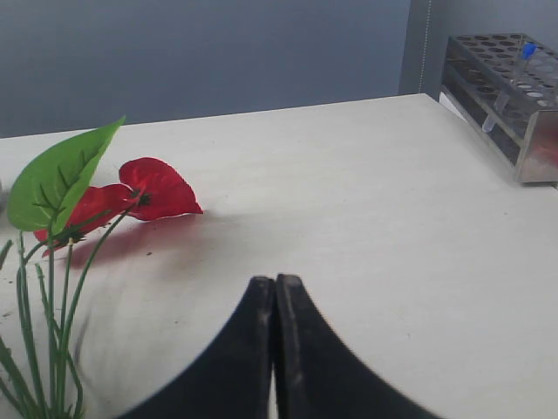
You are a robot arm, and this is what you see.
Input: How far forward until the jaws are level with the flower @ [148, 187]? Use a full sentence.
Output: In the pointing direction, the distance still to close between the jaws and the flower @ [148, 187] is 270 millimeters.
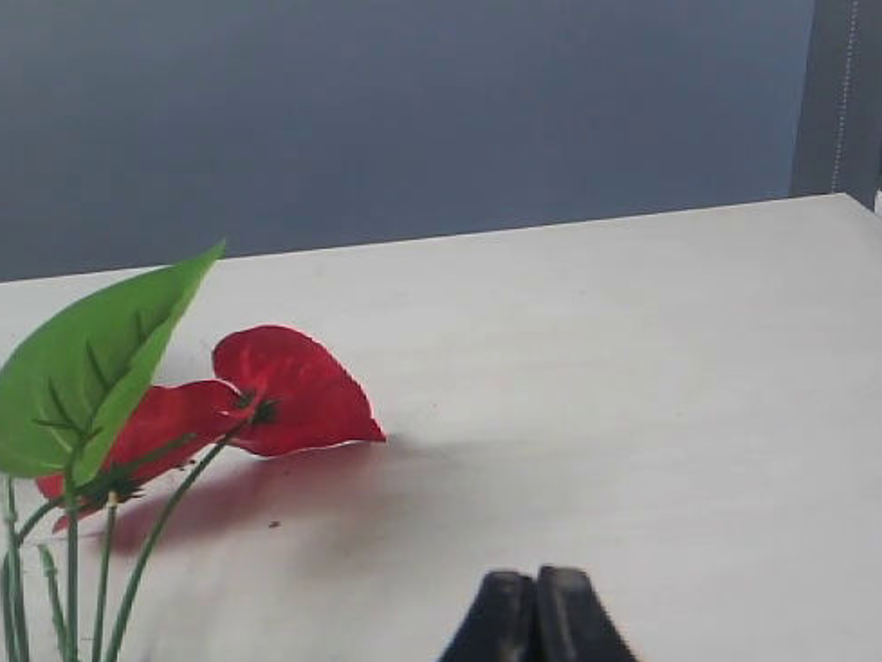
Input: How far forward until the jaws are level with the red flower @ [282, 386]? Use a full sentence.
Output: In the pointing direction, the distance still to close between the jaws and the red flower @ [282, 386] is 274 millimeters.
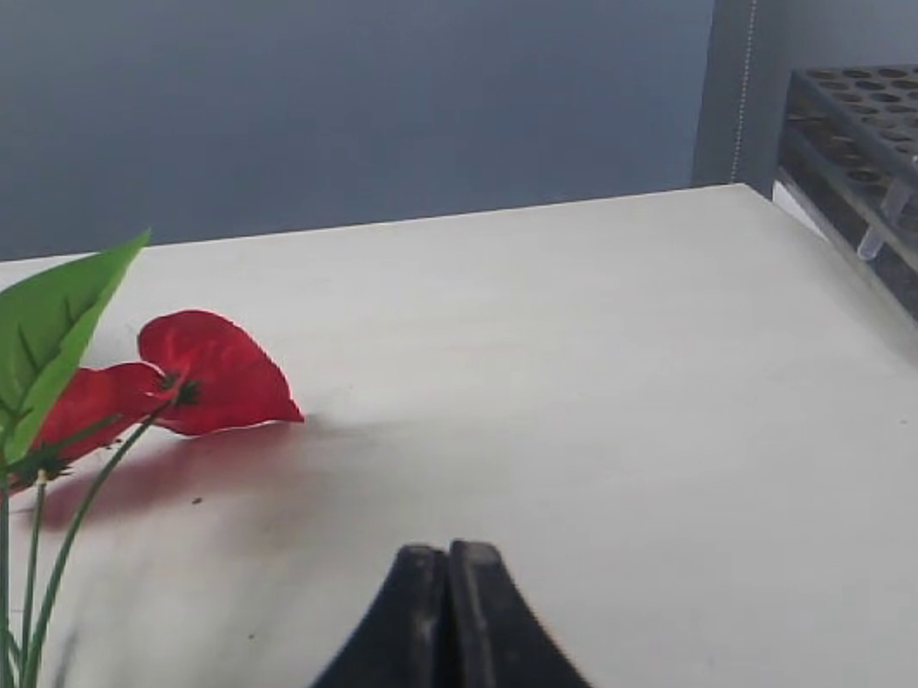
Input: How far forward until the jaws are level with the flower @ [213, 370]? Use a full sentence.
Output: In the pointing direction, the distance still to close between the jaws and the flower @ [213, 370] is 278 millimeters.
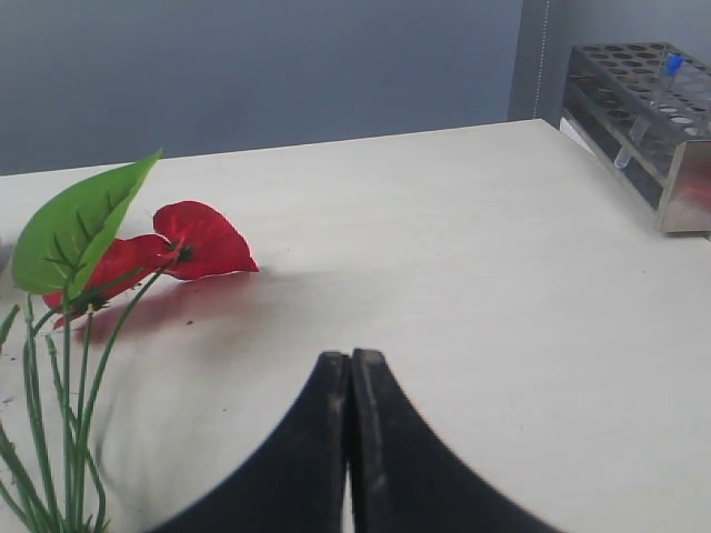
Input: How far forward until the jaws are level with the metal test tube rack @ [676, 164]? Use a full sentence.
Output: In the pointing direction, the distance still to close between the jaws and the metal test tube rack @ [676, 164] is 349 millimeters.
